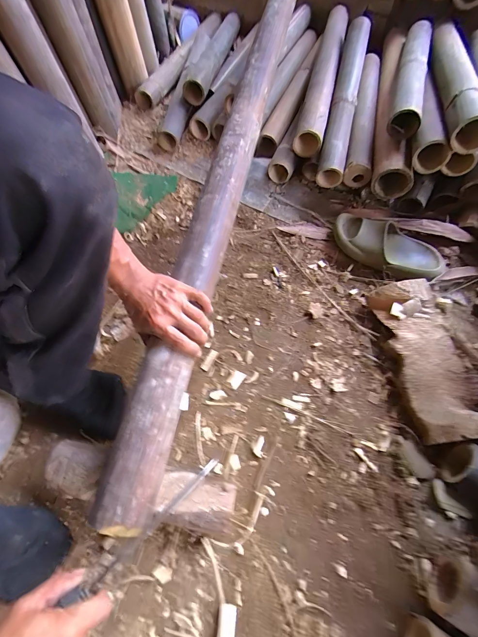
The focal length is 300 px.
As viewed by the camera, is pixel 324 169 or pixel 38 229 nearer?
pixel 38 229

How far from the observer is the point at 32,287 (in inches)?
9.02

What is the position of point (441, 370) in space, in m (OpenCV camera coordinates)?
(0.351, 0.090, 0.518)

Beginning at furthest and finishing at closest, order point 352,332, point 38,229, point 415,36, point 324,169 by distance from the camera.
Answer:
point 415,36
point 324,169
point 352,332
point 38,229

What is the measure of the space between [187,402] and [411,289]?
1.546 feet

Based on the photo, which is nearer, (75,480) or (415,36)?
(75,480)

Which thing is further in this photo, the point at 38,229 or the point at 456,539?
the point at 456,539

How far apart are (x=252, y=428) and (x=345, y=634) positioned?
0.285 meters

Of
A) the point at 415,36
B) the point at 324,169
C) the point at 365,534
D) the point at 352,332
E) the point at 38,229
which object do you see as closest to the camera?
the point at 38,229

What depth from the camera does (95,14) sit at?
737 mm

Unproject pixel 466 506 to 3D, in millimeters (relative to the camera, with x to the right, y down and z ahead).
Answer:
(333, 276, 438)

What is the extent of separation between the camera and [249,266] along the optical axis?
0.682 metres

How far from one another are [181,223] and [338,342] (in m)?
0.458

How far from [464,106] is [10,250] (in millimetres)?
763

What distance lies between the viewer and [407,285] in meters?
0.572

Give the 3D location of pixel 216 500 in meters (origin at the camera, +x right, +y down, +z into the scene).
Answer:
(-0.032, 0.256, 0.421)

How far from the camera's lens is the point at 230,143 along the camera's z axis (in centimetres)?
56.6

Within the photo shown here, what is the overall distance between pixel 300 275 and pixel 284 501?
1.438 feet

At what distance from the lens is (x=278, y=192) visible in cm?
75.3

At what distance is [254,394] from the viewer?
0.545 metres

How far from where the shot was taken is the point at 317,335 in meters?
0.602

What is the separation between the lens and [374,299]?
1.971 feet

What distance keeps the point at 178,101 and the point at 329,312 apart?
753 millimetres
